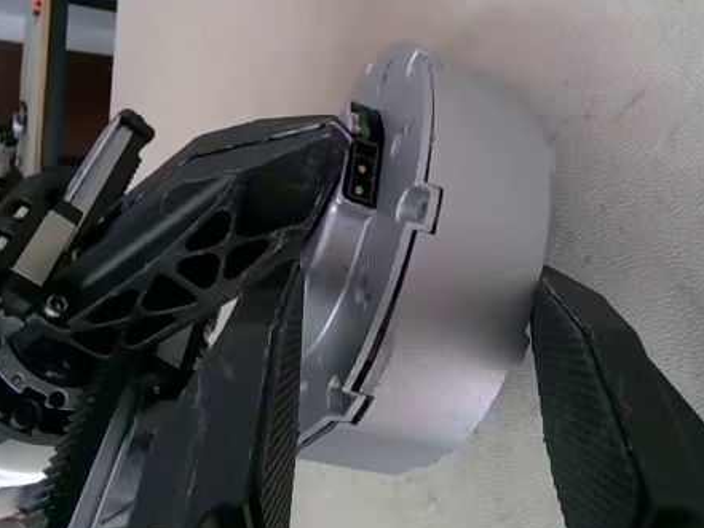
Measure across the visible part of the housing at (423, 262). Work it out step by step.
Real size ≈ 7.1 cm
Opposite edges: (384, 473), (461, 67)
Size in pixels = √((461 − 384)² + (473 − 67)²) = 413 px
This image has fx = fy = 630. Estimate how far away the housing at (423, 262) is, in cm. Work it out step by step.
Distance from the camera = focal length × real size ÷ size in pixels = 630 × 7.1 ÷ 413 = 10.8 cm
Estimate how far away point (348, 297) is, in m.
0.108
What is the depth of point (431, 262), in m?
0.097
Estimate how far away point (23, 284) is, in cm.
13.2
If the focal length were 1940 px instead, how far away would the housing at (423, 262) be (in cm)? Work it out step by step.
Distance from the camera = focal length × real size ÷ size in pixels = 1940 × 7.1 ÷ 413 = 33.4 cm
